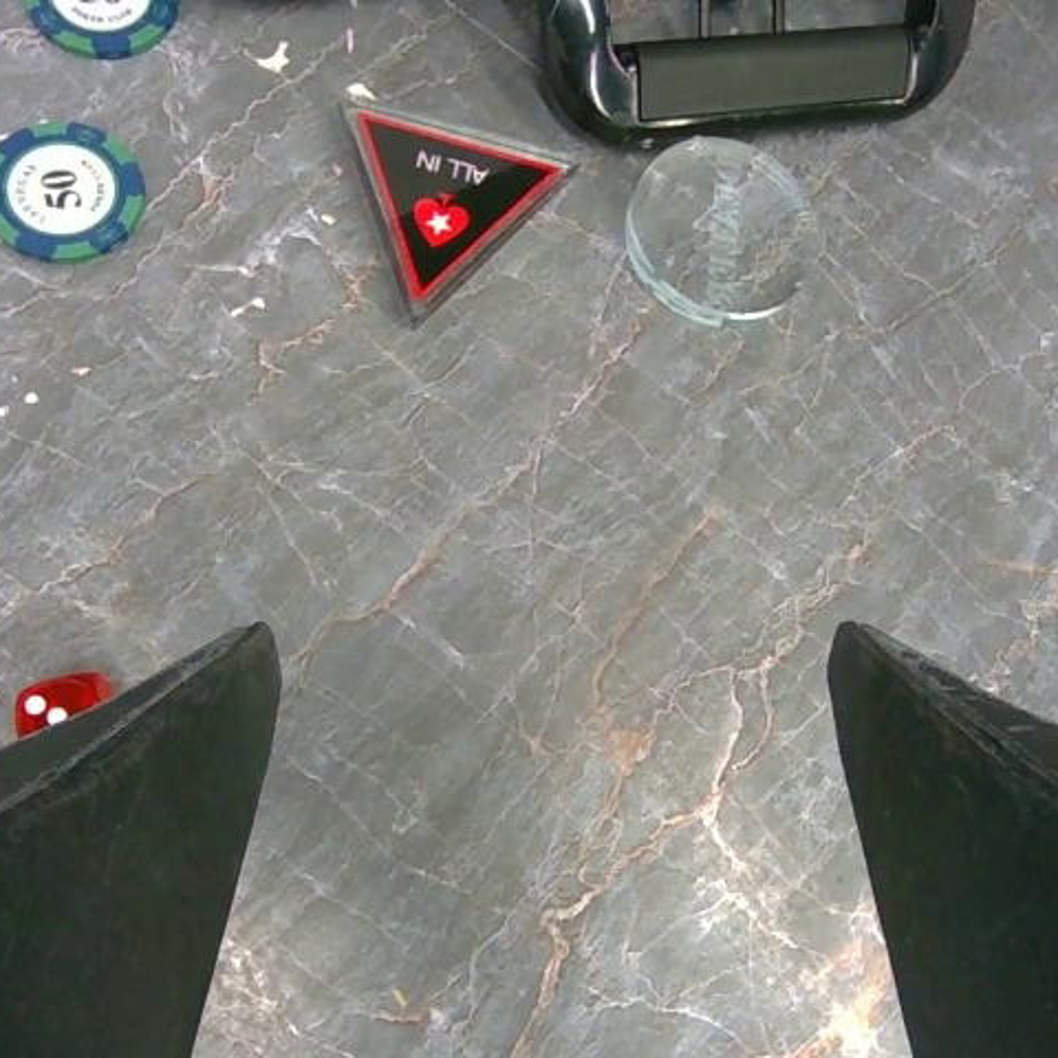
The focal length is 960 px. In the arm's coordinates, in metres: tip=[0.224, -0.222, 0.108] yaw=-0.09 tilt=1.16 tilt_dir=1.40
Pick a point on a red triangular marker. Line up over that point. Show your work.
Red triangular marker: pixel (463, 181)
Going straight down, the gripper lands at: (485, 708)
Gap right in the image ≈ -0.010 m
Gap up in the image ≈ 0.144 m
Image right, in the arm's axes = (cos(yaw), sin(yaw)) = (cos(-0.09), sin(-0.09)) = (0.996, -0.090)
Image up, in the arm's axes = (-sin(yaw), cos(yaw)) = (0.090, 0.996)
Move = gap right × image right + gap up × image up = -0.010 × (0.996, -0.090) + 0.144 × (0.090, 0.996) = (0.003, 0.144) m
Goal = tip + move = (0.224, -0.222) + (0.003, 0.144) = (0.227, -0.078) m
Distance to move = √(0.003² + 0.144²) = 0.144 m
Lined up before moving (within 0.02 m)? 0.144 ≥ 0.02, so no
